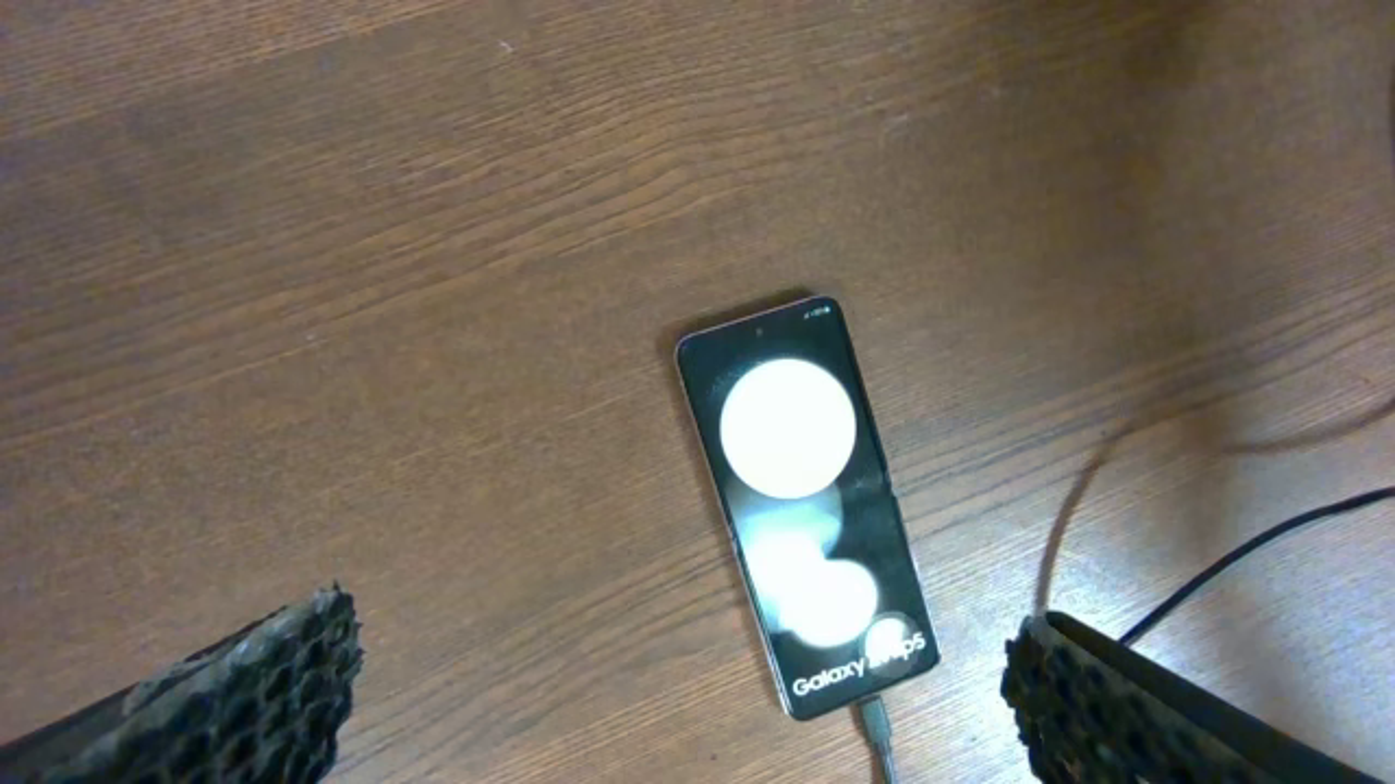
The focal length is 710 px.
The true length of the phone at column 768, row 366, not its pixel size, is 0.164 m.
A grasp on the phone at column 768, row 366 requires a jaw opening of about 0.071 m.
